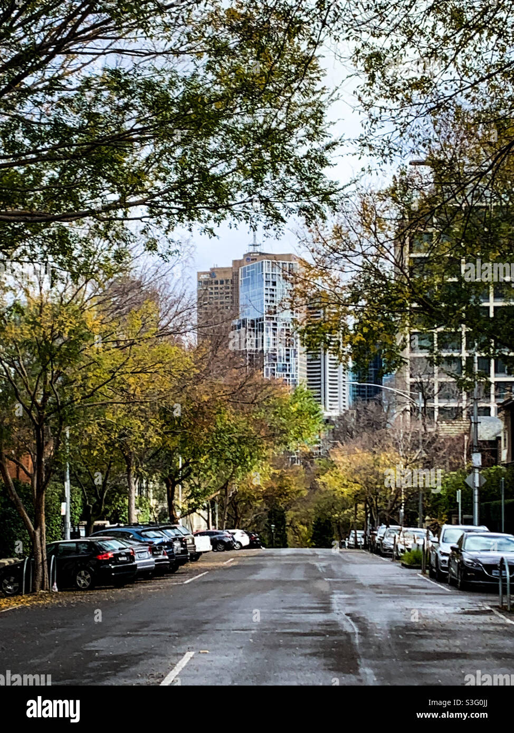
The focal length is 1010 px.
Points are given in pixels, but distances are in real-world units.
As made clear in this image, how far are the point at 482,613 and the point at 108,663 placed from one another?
906cm

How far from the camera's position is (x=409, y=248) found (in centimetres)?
2217

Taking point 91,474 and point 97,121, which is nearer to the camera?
point 97,121

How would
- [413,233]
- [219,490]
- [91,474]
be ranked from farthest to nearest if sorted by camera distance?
[219,490]
[91,474]
[413,233]

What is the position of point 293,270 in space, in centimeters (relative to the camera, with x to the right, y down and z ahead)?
(86, -230, 2405)

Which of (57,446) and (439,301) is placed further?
(57,446)

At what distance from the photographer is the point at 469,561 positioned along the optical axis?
24.5 m

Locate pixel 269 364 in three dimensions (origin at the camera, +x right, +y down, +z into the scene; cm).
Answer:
(65, -12, 5247)

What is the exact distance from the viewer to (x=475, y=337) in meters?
20.8

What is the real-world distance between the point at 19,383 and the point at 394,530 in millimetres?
25589

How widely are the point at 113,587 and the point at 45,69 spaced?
54.3ft

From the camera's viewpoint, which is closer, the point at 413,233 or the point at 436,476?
the point at 413,233

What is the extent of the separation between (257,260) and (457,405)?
32.3 metres

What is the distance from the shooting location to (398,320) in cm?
2192

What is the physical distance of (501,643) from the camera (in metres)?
14.0

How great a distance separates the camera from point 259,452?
45156 mm

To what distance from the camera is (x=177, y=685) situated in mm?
10188

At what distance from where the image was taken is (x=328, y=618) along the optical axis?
17094 mm

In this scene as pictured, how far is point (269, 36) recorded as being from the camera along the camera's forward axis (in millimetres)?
12875

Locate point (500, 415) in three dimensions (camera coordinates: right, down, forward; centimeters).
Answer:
(1423, 285, 5881)

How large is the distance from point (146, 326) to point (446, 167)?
12.6 meters

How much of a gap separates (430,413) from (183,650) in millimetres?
49544

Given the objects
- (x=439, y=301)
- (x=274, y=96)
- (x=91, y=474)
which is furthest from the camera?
(x=91, y=474)
